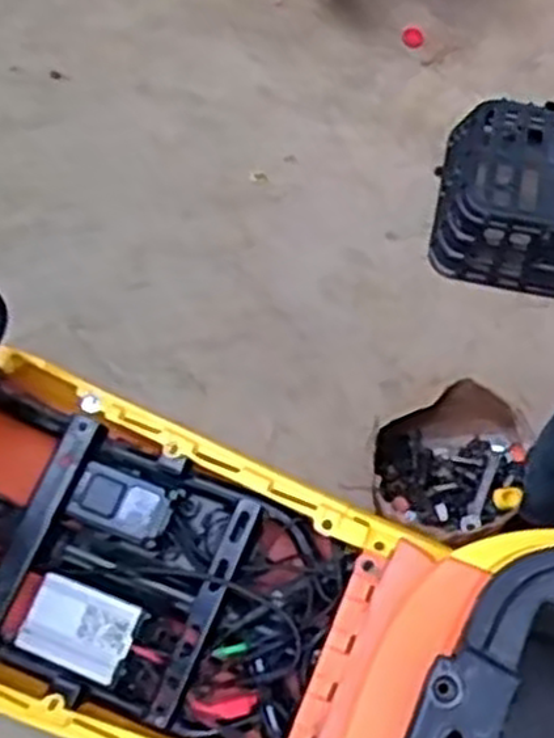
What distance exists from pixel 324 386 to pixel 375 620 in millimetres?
450

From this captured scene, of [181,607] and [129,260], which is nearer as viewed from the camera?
[181,607]

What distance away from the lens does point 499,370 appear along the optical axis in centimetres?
122.1

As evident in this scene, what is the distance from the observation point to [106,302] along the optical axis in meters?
1.30

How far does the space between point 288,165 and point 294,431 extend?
421 mm

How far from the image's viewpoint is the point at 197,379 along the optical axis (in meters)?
1.23

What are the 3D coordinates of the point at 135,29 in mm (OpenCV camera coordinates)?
(-217, -532, 1519)

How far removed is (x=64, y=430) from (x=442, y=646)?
1.736 ft

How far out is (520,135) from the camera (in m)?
1.27

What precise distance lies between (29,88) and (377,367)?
0.71m

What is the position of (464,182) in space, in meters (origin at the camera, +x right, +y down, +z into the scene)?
(0.244, -0.242, 1.212)

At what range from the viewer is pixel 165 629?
902 mm

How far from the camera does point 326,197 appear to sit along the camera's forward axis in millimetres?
1353

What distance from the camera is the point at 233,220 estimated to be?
4.462ft

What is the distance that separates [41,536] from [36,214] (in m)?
0.59

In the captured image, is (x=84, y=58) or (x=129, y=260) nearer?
(x=129, y=260)

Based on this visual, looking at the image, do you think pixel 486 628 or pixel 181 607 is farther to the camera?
pixel 181 607

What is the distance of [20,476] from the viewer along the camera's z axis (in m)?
1.01

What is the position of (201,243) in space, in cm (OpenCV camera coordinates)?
(-10.2, -17.7, 135.4)

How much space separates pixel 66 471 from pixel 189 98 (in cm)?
74.0

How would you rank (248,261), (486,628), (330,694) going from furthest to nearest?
(248,261), (330,694), (486,628)

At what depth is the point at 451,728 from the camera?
470 mm

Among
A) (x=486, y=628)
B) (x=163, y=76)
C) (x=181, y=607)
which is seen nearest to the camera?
(x=486, y=628)
